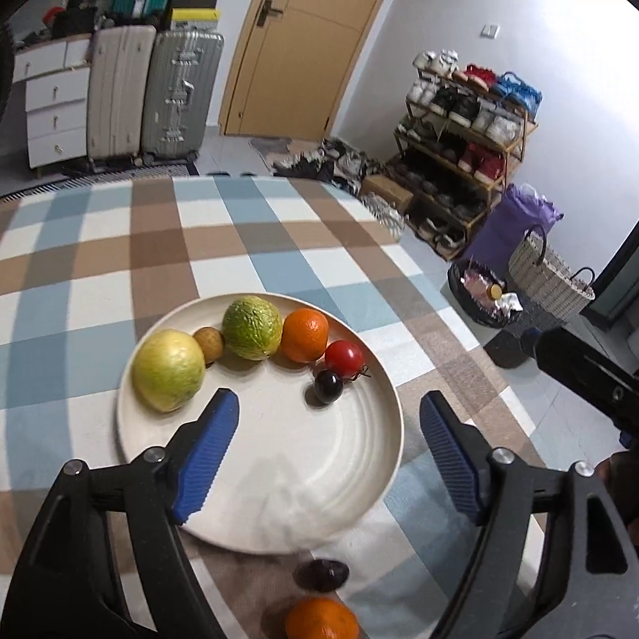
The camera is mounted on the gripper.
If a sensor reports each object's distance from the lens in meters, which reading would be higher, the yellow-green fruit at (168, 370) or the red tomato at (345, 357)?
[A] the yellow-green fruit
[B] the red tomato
B
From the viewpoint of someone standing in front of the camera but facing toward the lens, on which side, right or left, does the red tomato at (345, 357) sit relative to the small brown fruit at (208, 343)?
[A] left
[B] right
A
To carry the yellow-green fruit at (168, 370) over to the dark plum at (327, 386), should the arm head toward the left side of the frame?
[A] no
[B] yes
A
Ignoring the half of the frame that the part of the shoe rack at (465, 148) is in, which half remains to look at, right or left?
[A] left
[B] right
A
